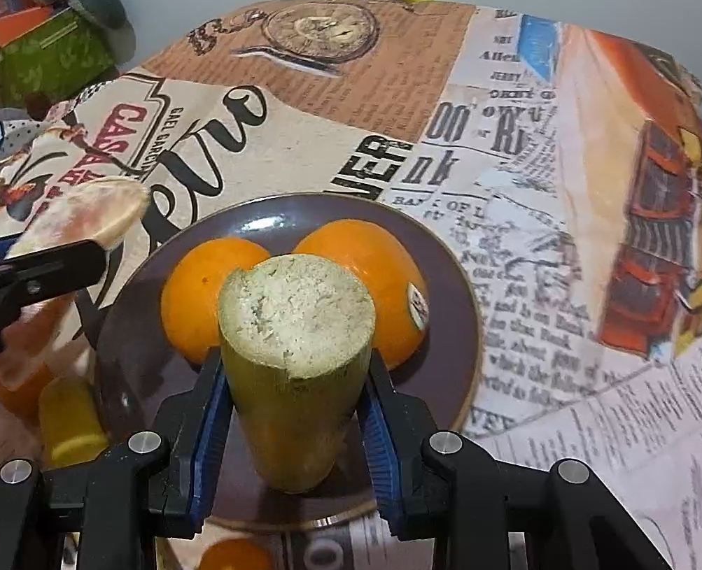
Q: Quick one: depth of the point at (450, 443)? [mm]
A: 81 mm or so.
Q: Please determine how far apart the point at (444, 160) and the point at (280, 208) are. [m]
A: 0.135 m or so.
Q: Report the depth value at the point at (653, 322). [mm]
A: That's 204 mm.
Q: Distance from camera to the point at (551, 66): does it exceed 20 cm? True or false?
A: true
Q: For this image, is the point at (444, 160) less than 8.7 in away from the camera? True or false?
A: false
